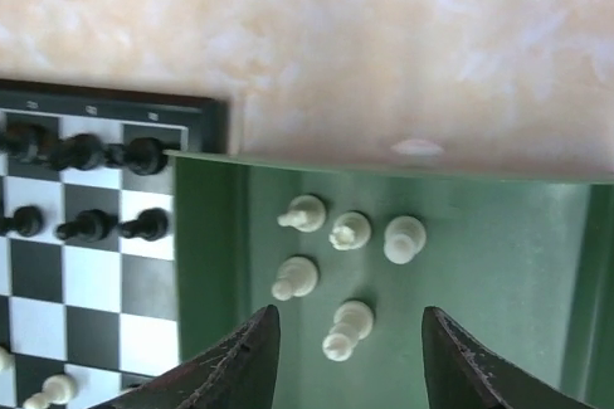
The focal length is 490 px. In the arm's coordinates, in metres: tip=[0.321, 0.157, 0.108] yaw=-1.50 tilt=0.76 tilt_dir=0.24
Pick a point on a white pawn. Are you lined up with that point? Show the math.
White pawn: pixel (354, 319)
Spot straight below the gripper: (384, 268)
Offset right in the picture ≈ -0.013 m
Offset up in the picture ≈ -0.023 m
Picture right, in the arm's axes = (cos(yaw), sin(yaw)) = (cos(-1.50), sin(-1.50)) = (0.071, -0.997)
Picture up, in the arm's axes = (-sin(yaw), cos(yaw)) = (0.997, 0.071)
Move = offset right × picture right + offset up × picture up = -0.013 × (0.071, -0.997) + (-0.023) × (0.997, 0.071) = (-0.024, 0.011) m
Goal = tip + move = (0.321, 0.157) + (-0.024, 0.011) = (0.297, 0.168) m
Distance to move = √((-0.024)² + 0.011²) = 0.026 m
Lined up (within 0.02 m)? 0.026 ≥ 0.02, so no
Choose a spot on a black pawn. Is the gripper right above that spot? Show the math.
Black pawn: pixel (91, 227)
Spot straight below the gripper: (384, 268)
Offset right in the picture ≈ -0.141 m
Offset up in the picture ≈ 0.019 m
Picture right, in the arm's axes = (cos(yaw), sin(yaw)) = (cos(-1.50), sin(-1.50)) = (0.071, -0.997)
Picture up, in the arm's axes = (-sin(yaw), cos(yaw)) = (0.997, 0.071)
Move = offset right × picture right + offset up × picture up = -0.141 × (0.071, -0.997) + 0.019 × (0.997, 0.071) = (0.009, 0.142) m
Goal = tip + move = (0.321, 0.157) + (0.009, 0.142) = (0.330, 0.299) m
Distance to move = √(0.009² + 0.142²) = 0.142 m
Lined up (within 0.02 m)? 0.142 ≥ 0.02, so no
